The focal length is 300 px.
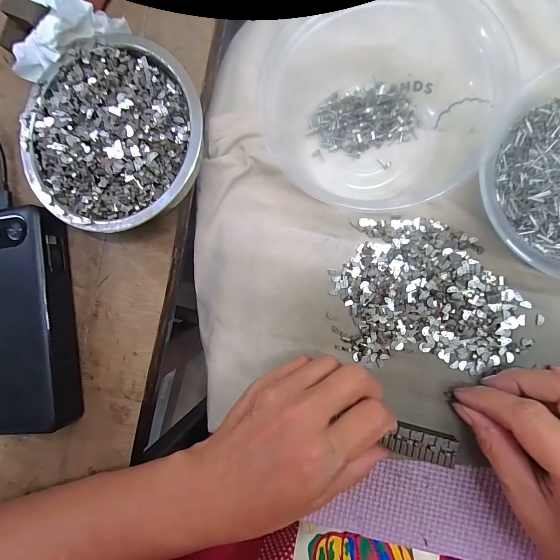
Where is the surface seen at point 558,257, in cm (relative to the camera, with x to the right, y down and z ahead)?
(15.7, -1.3, 16.8)

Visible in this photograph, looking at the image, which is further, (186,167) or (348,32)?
(348,32)

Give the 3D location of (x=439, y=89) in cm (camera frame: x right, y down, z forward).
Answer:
(11.5, -13.7, 21.5)

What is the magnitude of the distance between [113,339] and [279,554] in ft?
0.61

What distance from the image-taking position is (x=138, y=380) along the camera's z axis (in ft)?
0.70

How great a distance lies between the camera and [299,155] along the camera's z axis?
8.82 inches

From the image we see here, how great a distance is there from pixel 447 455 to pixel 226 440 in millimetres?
143

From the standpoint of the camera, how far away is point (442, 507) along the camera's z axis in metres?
0.20

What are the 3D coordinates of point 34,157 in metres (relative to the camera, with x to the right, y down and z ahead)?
(-0.163, -0.081, 0.199)

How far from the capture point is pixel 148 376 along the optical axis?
215 millimetres

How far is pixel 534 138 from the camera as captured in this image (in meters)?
0.17

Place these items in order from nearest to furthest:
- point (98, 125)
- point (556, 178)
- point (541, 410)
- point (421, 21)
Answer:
1. point (541, 410)
2. point (556, 178)
3. point (98, 125)
4. point (421, 21)

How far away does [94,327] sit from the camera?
0.22 meters

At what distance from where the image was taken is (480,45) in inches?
8.28

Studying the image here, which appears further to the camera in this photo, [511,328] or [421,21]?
[421,21]

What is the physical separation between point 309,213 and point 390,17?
0.513 ft

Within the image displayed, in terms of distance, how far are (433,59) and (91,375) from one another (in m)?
0.34

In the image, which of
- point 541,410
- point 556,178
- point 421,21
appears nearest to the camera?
point 541,410

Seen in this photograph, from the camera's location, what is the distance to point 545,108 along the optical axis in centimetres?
17.3

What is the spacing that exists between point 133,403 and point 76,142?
0.18 meters

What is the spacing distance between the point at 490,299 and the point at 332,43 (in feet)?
0.71

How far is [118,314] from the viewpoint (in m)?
0.22

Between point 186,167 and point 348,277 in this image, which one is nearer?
point 186,167
